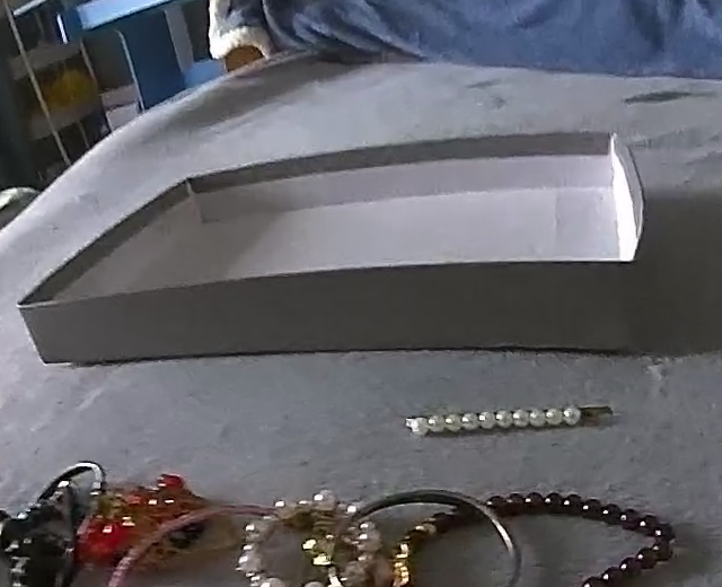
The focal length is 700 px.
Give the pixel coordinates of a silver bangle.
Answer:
(511, 548)

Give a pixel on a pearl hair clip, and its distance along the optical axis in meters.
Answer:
(501, 419), 0.219 meters

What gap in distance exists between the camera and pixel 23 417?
30.3 cm

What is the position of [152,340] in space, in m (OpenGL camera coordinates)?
(-0.094, -0.018, -0.307)

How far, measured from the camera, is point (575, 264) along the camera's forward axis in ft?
0.76

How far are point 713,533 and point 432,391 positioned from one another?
0.11 m

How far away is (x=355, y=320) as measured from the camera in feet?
0.88

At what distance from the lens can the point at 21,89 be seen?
206.0cm

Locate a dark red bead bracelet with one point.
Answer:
(599, 583)

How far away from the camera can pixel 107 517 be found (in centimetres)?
20.4

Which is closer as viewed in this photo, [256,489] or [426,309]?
[256,489]

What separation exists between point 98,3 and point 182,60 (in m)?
0.47

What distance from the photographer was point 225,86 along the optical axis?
0.95m

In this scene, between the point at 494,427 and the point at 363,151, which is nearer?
the point at 494,427

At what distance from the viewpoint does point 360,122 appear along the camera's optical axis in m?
0.71

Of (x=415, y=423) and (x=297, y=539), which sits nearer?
(x=297, y=539)

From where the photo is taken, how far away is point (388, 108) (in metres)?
0.75

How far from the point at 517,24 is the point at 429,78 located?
0.20m

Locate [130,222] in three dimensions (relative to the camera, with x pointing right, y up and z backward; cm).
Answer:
(-14.5, 5.0, -42.5)

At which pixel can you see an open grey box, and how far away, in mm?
(315,323), 275 mm

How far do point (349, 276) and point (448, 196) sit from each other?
0.605ft
